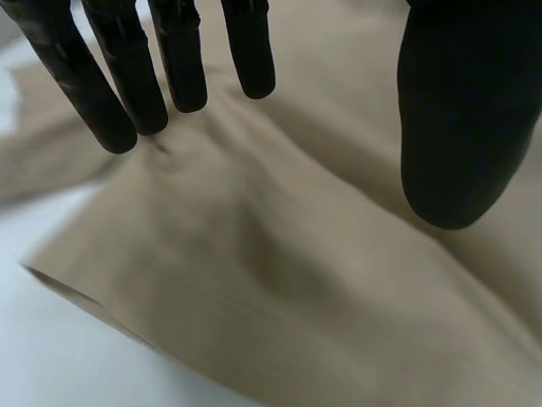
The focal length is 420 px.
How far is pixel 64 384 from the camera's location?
0.22 metres

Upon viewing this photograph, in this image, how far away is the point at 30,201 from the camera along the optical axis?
0.32m

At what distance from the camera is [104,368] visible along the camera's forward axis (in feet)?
0.76

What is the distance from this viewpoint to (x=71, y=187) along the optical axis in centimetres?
32.5

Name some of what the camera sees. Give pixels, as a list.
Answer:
- leg (256, 260)

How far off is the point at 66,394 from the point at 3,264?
11.5cm

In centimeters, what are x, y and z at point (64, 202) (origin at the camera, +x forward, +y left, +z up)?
(31.4, 16.1, 0.1)

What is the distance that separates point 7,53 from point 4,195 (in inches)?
15.85

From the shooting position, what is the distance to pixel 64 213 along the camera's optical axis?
0.31 m

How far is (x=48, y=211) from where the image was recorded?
0.31 meters

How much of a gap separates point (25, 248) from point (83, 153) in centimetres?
9.6

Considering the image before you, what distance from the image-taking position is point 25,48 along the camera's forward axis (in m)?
0.60

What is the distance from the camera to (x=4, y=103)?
1.559 ft

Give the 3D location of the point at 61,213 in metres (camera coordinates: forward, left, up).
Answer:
(0.307, 0.160, -0.007)
